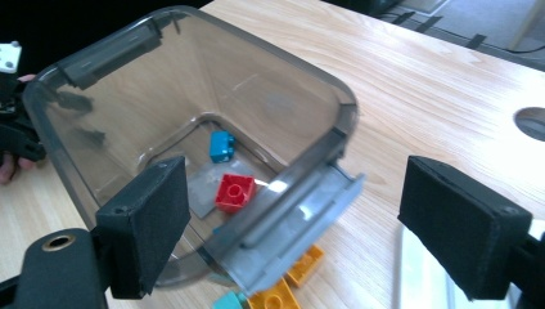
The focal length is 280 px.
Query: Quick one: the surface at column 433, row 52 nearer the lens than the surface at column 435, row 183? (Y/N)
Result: N
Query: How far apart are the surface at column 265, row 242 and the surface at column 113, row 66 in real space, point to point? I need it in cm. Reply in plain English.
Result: Close to 23.0 centimeters.
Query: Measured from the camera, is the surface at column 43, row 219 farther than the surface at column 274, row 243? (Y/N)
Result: Y
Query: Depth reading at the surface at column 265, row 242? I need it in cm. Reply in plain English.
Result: About 15.3 centimeters from the camera.
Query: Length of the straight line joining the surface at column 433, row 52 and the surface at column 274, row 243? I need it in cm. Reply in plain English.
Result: 36.7 centimeters
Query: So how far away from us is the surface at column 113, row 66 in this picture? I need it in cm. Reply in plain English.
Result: That's 26.7 centimeters.
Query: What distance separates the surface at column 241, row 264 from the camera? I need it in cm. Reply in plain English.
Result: 14.8 centimeters, roughly.
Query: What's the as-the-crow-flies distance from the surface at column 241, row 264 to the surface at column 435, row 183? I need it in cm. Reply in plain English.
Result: Around 10.7 centimeters.
